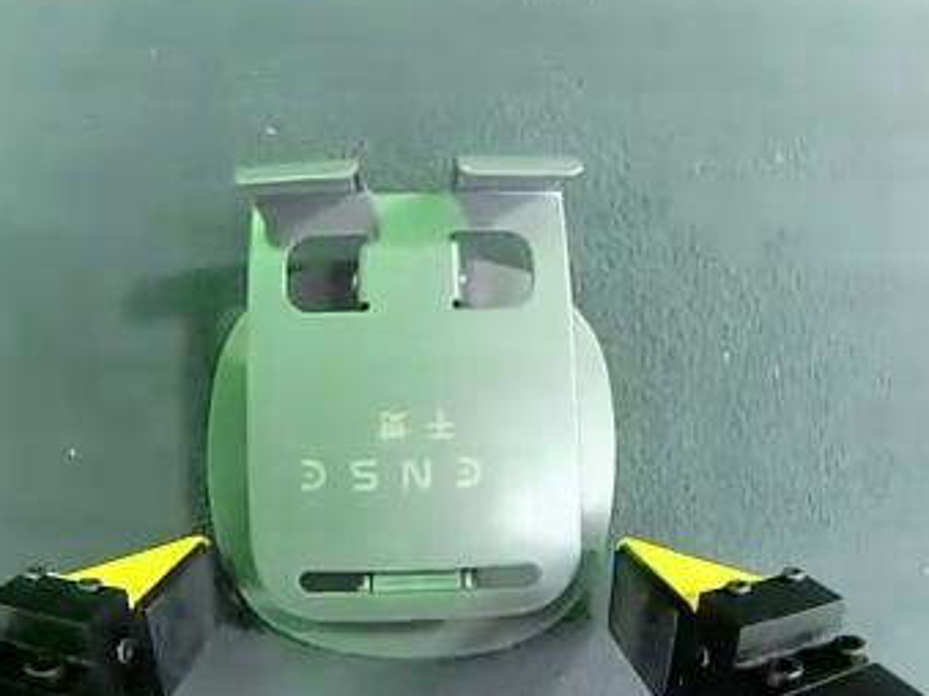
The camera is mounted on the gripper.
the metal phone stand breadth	0.083 meters
